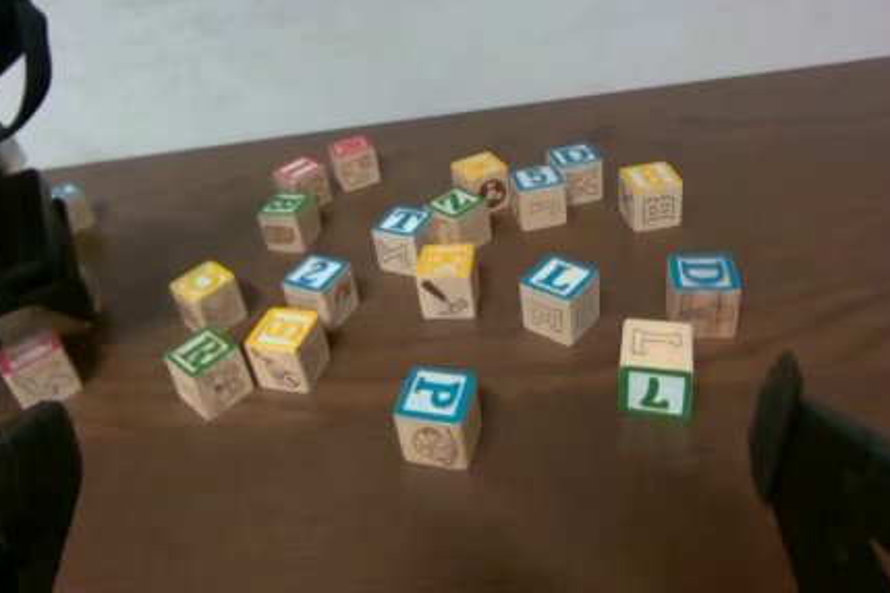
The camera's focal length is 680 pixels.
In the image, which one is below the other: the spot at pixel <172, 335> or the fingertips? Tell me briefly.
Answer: The fingertips appear below the spot at pixel <172, 335> in the image.
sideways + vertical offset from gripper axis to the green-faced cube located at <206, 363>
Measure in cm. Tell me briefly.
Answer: Move the gripper 10 centimeters left and 13 centimeters down.
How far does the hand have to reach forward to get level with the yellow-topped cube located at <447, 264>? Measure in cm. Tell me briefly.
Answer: That'd be 25 centimeters.
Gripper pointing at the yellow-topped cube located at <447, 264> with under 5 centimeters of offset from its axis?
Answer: No.
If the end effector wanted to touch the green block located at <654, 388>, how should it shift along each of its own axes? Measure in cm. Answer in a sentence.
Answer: The gripper should go 10 centimeters right, 12 centimeters down and 16 centimeters forward.
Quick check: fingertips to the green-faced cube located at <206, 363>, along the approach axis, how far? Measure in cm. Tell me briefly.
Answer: 20 centimeters in the pointing direction.
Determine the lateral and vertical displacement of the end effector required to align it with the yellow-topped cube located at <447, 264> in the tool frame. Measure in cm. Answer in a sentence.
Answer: It's 2 centimeters right and 10 centimeters down in the gripper's frame.
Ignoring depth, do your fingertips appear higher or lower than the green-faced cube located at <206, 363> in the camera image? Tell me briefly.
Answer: In the camera image, the fingertips appear lower than the green-faced cube located at <206, 363>.
